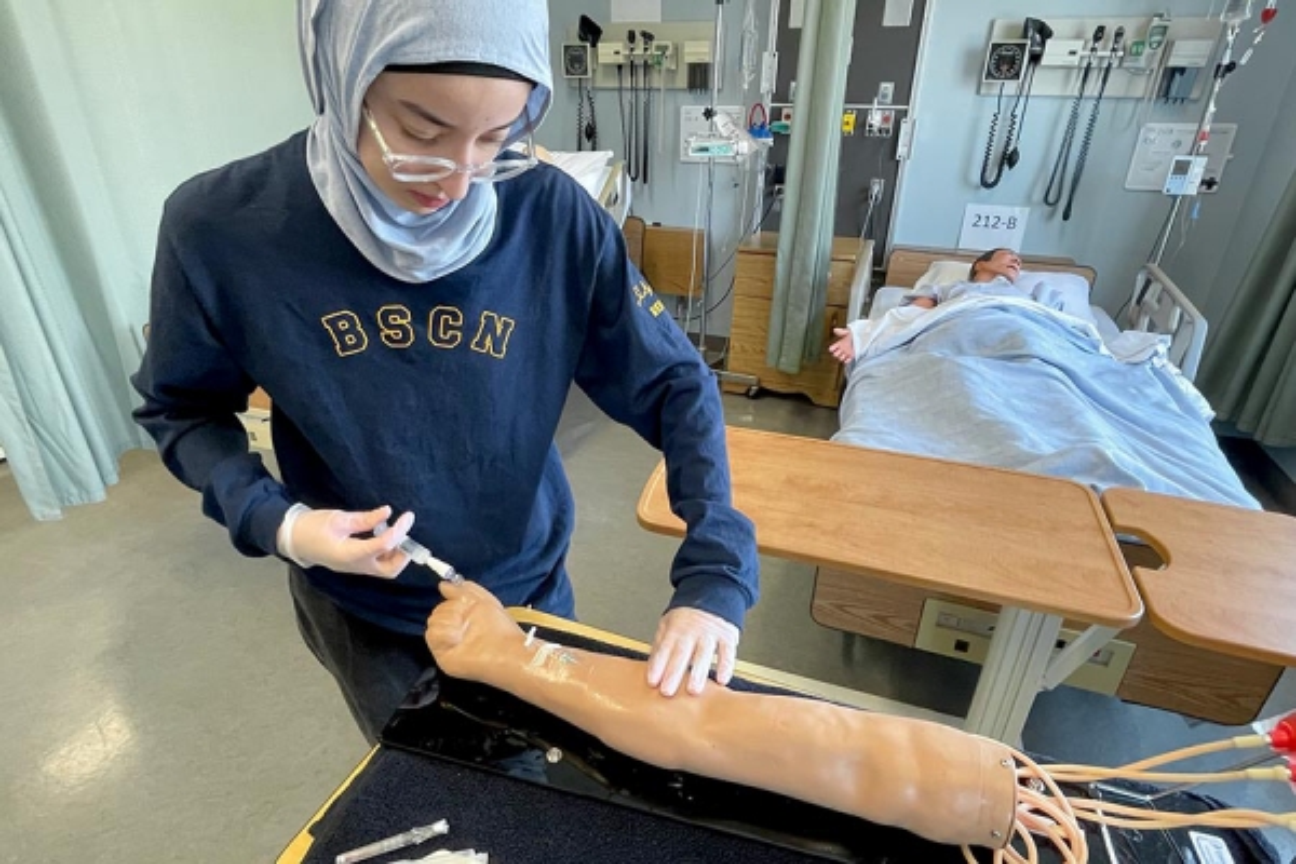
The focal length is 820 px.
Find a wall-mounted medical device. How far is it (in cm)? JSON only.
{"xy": [1139, 57], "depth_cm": 245.7}
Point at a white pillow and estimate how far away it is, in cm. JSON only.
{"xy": [1029, 279], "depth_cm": 247.3}
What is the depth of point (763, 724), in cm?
81.6
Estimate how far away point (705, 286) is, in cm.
329.8
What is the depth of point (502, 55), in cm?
79.4
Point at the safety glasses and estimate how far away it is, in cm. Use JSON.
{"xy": [452, 167], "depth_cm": 83.4}
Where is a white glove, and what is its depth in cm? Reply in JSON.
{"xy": [342, 541], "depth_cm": 86.1}
